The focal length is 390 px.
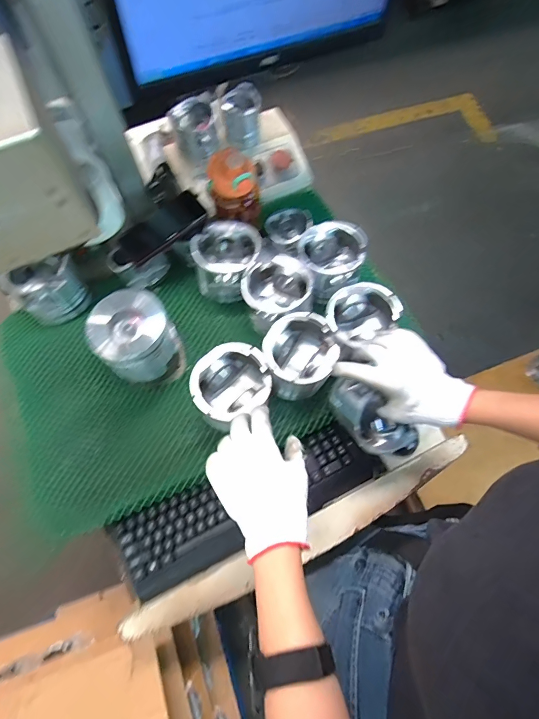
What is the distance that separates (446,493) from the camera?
1140 millimetres

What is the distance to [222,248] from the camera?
0.699 metres

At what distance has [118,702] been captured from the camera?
73.7 centimetres

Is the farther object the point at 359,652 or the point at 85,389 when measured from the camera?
the point at 85,389

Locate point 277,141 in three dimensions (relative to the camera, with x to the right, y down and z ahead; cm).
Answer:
(1.7, -45.1, 80.0)

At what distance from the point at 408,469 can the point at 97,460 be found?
0.521 metres

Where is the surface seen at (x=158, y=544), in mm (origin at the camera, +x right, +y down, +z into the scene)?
(-182, 303, 633)

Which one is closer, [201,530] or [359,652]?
[359,652]

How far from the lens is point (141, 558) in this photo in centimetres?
62.7

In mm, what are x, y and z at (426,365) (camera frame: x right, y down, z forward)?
(205, 8, 504)

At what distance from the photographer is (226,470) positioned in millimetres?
433

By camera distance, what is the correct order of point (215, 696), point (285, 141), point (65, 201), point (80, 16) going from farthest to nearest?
point (215, 696) > point (285, 141) > point (80, 16) > point (65, 201)

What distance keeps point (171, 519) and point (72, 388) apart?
0.901 feet

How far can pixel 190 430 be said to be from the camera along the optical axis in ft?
2.043

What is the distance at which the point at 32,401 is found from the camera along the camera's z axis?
64.3 centimetres

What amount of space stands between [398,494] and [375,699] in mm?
332

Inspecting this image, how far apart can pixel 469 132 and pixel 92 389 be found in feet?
7.399

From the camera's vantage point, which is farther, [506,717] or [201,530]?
[201,530]

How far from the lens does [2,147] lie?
242mm

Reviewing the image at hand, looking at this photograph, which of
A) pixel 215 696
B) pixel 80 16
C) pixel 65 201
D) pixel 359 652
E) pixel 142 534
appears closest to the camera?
pixel 65 201

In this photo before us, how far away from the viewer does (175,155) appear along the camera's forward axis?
2.543 feet

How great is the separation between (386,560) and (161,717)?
2.120 ft

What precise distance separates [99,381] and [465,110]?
233.5 centimetres
